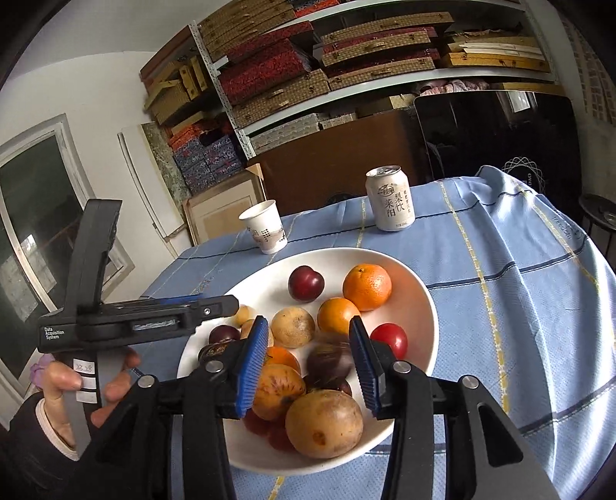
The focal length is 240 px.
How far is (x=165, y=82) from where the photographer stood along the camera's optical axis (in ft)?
3.229

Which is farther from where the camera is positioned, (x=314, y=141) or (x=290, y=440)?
(x=314, y=141)

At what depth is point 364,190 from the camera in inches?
44.76

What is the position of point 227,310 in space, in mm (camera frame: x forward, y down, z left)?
(190, 41, 70)

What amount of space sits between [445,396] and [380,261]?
19.1 centimetres

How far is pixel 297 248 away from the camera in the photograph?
0.419 meters

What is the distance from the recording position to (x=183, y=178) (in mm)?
1495

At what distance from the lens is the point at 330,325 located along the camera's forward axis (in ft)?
0.640

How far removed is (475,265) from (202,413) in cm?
28.1

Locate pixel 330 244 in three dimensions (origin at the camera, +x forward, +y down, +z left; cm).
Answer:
(38.6, -2.9, -3.4)

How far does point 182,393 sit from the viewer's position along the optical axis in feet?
0.211

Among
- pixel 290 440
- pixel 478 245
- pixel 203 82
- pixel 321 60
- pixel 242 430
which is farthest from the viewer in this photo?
pixel 203 82

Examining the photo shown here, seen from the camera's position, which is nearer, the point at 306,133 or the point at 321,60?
the point at 321,60

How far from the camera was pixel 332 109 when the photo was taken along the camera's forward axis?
1.084 metres

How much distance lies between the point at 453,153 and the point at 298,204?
0.846m

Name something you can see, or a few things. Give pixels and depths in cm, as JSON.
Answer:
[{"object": "white bowl", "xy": [423, 303], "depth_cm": 17.8}, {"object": "paper cup", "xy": [265, 227], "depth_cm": 40.7}, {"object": "dark purple fruit", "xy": [328, 359], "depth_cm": 16.4}, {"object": "white drink can", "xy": [389, 198], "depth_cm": 31.2}]

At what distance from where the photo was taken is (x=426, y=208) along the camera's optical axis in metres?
0.361

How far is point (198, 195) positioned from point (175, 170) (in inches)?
12.73
